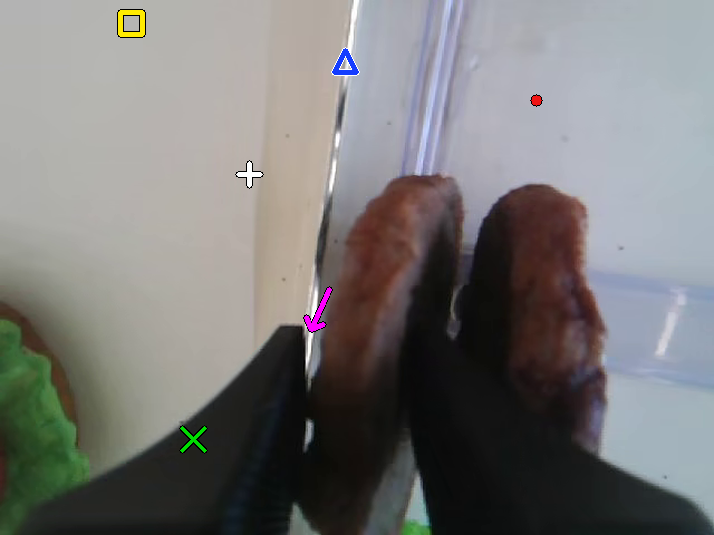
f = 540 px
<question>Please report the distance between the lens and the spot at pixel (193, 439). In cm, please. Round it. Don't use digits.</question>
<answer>seven centimetres</answer>
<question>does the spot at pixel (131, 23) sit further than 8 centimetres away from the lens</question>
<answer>yes</answer>
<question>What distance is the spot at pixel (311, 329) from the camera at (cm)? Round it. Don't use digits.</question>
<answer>nineteen centimetres</answer>
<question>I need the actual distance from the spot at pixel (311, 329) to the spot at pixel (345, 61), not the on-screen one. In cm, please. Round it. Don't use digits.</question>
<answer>nine centimetres</answer>
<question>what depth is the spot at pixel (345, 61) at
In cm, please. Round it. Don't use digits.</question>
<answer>seventeen centimetres</answer>
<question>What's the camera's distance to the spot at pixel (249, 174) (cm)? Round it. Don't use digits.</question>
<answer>eighteen centimetres</answer>
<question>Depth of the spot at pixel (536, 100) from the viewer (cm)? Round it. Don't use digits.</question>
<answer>seventeen centimetres</answer>
